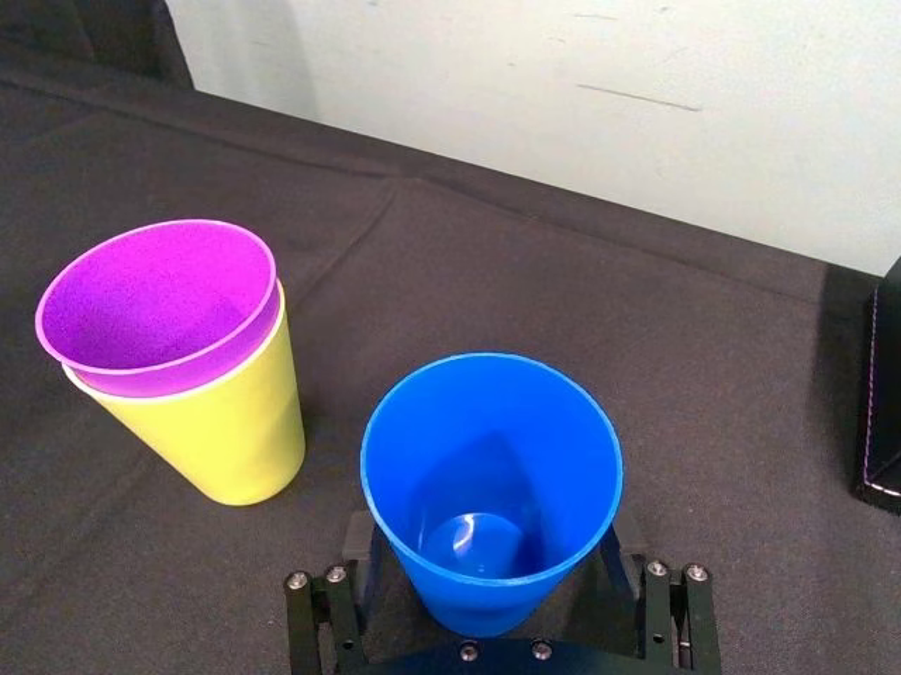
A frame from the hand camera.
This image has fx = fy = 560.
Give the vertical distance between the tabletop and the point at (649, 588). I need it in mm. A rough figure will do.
67
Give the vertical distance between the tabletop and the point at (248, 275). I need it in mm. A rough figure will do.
78
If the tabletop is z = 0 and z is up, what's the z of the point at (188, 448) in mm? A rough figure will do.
52
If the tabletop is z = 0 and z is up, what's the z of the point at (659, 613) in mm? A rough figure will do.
69
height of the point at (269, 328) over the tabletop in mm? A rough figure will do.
84
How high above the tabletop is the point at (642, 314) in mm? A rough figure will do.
0
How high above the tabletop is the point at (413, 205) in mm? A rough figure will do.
0
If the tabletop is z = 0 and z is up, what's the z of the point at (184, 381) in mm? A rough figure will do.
86
